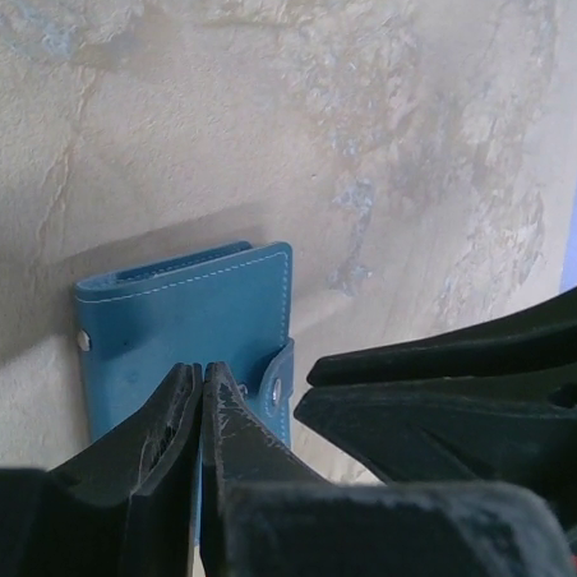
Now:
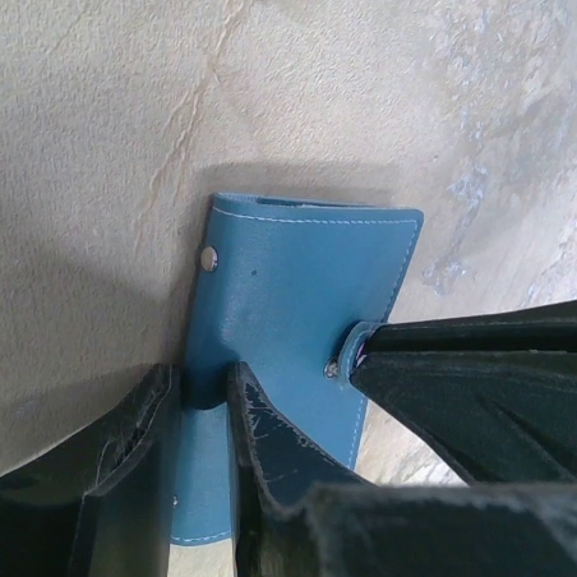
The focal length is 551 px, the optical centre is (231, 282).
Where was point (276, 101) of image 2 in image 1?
[143, 149]
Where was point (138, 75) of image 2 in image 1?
[9, 146]
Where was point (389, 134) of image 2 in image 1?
[262, 162]
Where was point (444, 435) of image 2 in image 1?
moved
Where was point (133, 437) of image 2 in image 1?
on the gripper
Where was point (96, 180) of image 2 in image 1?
out of view
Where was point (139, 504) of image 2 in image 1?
on the gripper
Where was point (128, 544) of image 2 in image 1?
on the gripper
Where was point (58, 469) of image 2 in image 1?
on the gripper
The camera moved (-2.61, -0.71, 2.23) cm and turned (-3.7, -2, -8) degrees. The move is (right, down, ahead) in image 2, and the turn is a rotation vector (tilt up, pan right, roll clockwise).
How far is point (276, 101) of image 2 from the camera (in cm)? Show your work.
Same point in image 1: (143, 149)
Lens distortion: small
Without the rotation = (143, 149) rotated by (3.7, 2, 8) degrees = (183, 102)
Shift in x = 183 − 276 = -93 px
Pixels from centre = 183 − 231 = -48 px
Depth = (focal length × move right − pixels from centre × move ahead) / shift = (551 × (-2.61) − (-48) × 2.23) / (-93) = (-1438.11 − (-107.04)) / (-93) = -1331.07 / (-93) = 14.3 cm
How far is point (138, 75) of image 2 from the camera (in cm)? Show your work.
Same point in image 1: (9, 146)
Lens distortion: small
Without the rotation = (9, 146) rotated by (3.7, 2, 8) degrees = (50, 81)
Shift in x = 50 − 138 = -88 px
Pixels from centre = 50 − 231 = -181 px
Depth = (focal length × move right − pixels from centre × move ahead) / shift = (551 × (-2.61) − (-181) × 2.23) / (-88) = (-1438.11 − (-403.63)) / (-88) = -1034.48 / (-88) = 11.8 cm
